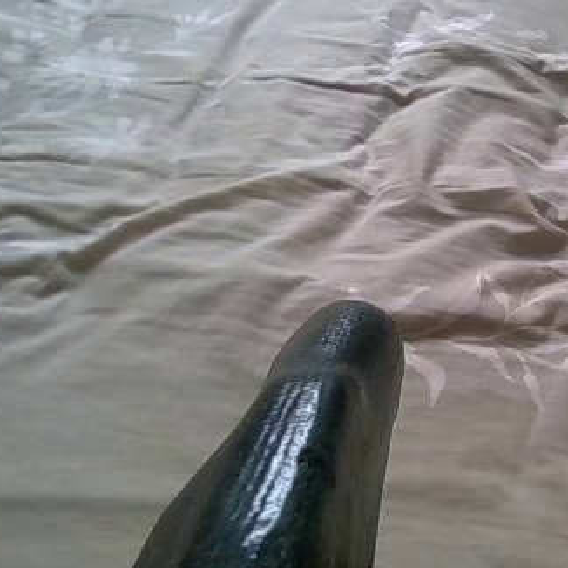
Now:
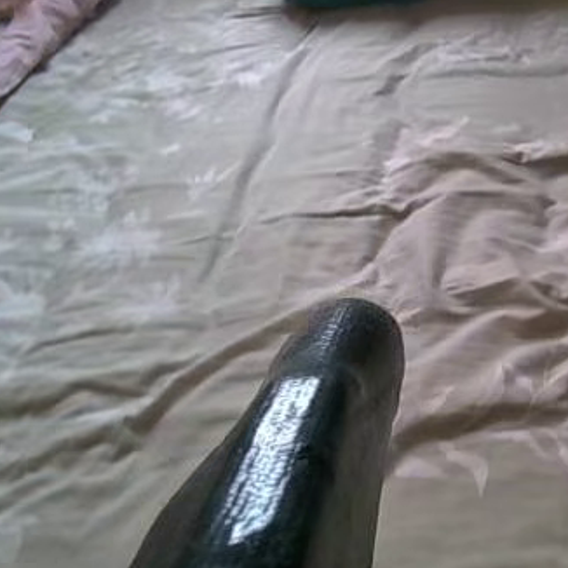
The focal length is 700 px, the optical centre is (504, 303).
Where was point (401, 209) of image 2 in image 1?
[404, 95]
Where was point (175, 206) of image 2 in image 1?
[158, 42]
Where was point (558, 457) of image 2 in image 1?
[522, 382]
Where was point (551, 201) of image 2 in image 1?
[565, 118]
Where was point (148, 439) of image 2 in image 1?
[83, 281]
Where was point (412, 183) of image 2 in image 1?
[420, 70]
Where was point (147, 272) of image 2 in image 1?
[114, 105]
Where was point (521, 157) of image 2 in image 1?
[542, 67]
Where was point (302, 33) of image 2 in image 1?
out of view
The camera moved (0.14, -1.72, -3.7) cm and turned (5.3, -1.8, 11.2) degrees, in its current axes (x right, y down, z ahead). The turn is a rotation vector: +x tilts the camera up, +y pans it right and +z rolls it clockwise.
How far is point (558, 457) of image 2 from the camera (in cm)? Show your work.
Same point in image 1: (522, 382)
Lens distortion: small
With the camera's turn undone = (522, 382) rotated by (-5.3, 1.8, -11.2) degrees = (566, 441)
Parallax in y = 441 - 457 = -16 px
Pixels from centre = 441 - 303 = 138 px
Depth = (focal length · move down - pixels from centre · move ahead) / parallax = (700 · (-1.72) - 138 · (-3.7)) / (-16) = (-1204 - (-510.6)) / (-16) = -693.4 / (-16) = 43.3 cm
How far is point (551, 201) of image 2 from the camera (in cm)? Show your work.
Same point in image 1: (565, 118)
Lens distortion: small
With the camera's turn undone = (565, 118) rotated by (-5.3, 1.8, -11.2) degrees = (555, 175)
Parallax in y = 175 - 201 = -26 px
Pixels from centre = 175 - 303 = -128 px
Depth = (focal length · move down - pixels from centre · move ahead) / parallax = (700 · (-1.72) - (-128) · (-3.7)) / (-26) = (-1204 - 473.6) / (-26) = -1677.6 / (-26) = 64.5 cm
